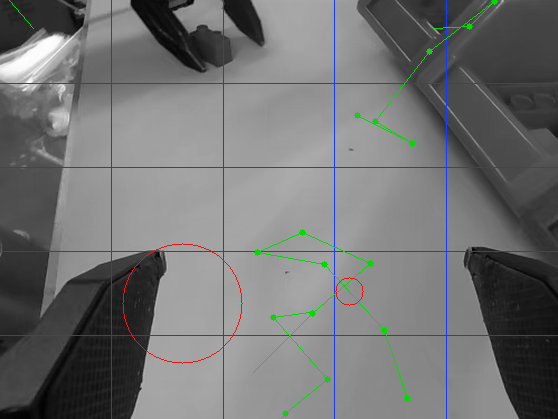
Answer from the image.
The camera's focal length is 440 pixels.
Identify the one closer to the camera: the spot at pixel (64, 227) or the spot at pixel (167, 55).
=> the spot at pixel (64, 227)
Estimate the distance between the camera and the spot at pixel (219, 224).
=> 25.0 cm
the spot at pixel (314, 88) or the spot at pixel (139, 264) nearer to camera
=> the spot at pixel (139, 264)
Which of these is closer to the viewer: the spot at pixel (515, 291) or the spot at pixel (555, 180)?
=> the spot at pixel (515, 291)
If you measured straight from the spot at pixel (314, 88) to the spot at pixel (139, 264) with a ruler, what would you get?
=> 27.9 cm
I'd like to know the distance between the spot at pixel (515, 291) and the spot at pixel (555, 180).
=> 15.0 cm
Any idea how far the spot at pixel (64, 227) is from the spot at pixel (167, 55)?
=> 19.9 cm
